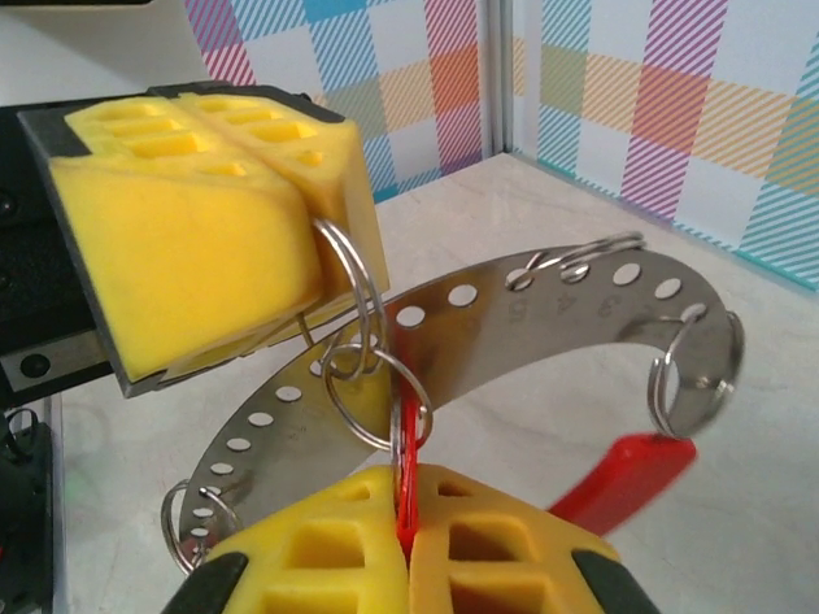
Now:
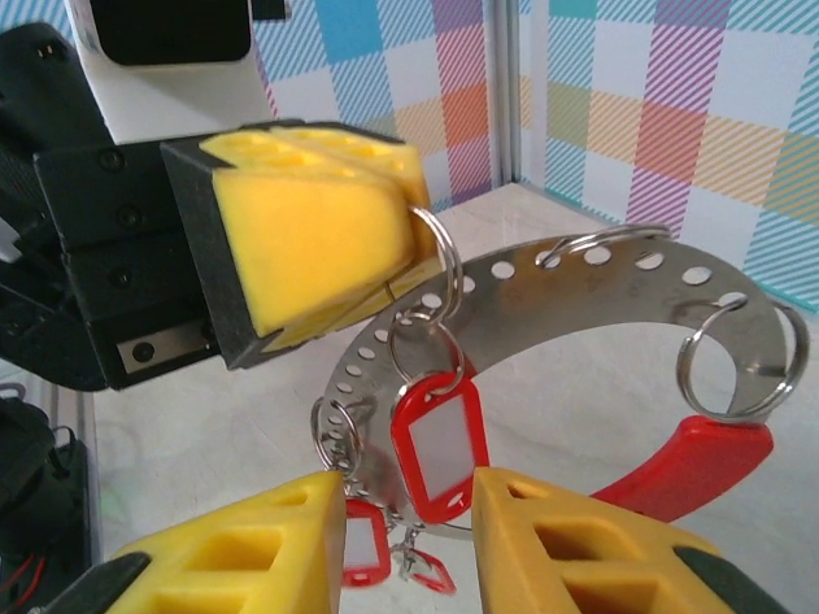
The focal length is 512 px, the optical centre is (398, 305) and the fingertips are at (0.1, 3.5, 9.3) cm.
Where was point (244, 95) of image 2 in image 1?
[160, 48]
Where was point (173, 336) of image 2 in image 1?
[74, 346]
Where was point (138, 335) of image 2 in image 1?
[26, 346]
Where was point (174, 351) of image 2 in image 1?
[76, 363]
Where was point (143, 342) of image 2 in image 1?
[34, 353]
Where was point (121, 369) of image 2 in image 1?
[5, 387]
